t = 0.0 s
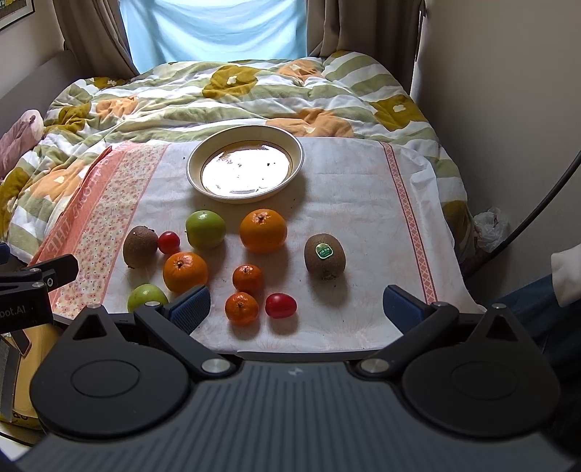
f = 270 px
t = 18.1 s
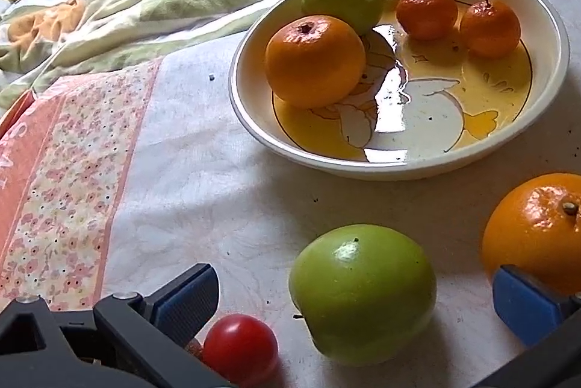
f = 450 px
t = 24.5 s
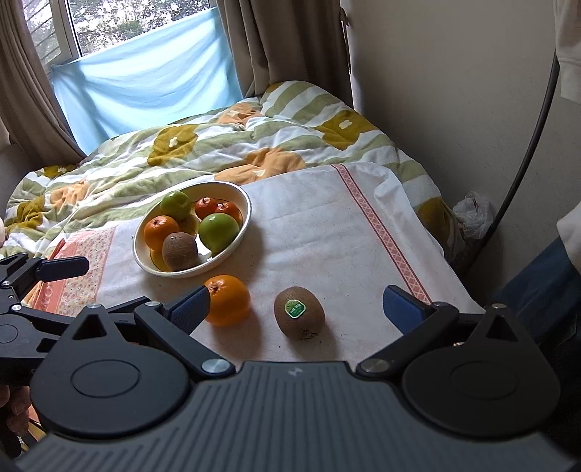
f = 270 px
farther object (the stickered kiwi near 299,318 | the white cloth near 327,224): the white cloth
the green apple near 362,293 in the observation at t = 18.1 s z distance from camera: 149 mm
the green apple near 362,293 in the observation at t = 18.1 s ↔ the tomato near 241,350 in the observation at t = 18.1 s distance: 61 mm
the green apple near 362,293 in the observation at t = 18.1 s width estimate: 50 mm
